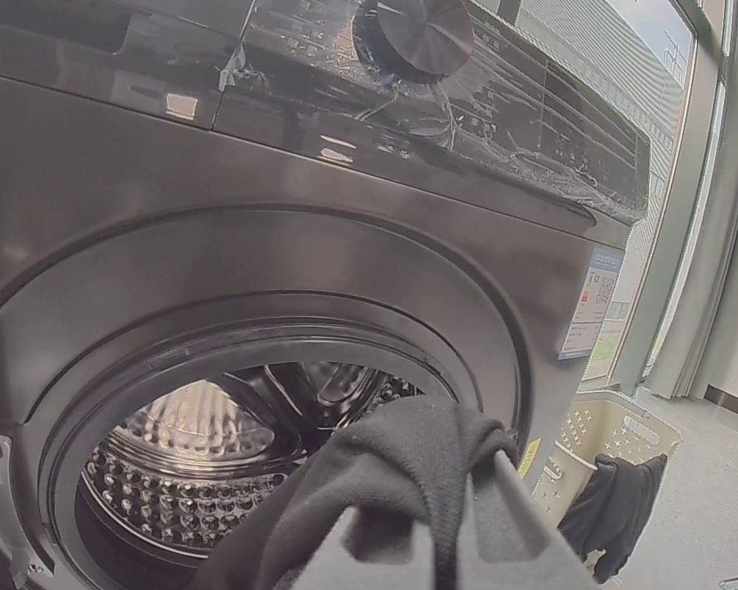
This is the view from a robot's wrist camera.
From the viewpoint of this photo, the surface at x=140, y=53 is 12.7 cm away.
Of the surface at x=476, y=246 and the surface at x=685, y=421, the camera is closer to the surface at x=476, y=246.
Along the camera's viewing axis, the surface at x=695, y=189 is 140.6 cm out.
